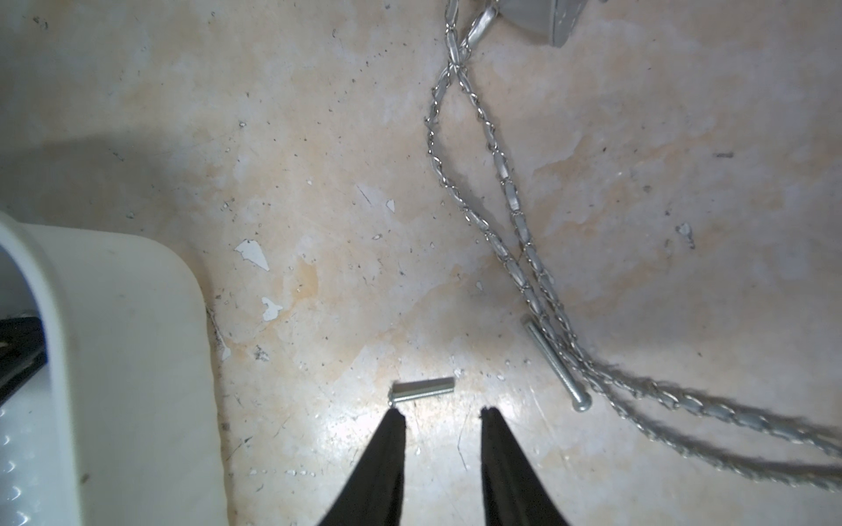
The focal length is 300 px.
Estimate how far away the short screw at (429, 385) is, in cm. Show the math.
Physical size ~ 3.4 cm
Edges: (387, 395), (455, 380)
Apparent size = sqrt((455 - 387)**2 + (395 - 380)**2) = 70 px
Depth = focal length * physical size / apparent size = 300 * 3.4 / 70 = 14.6 cm
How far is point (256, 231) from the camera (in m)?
0.153
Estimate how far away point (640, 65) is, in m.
0.126
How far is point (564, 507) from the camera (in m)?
0.136
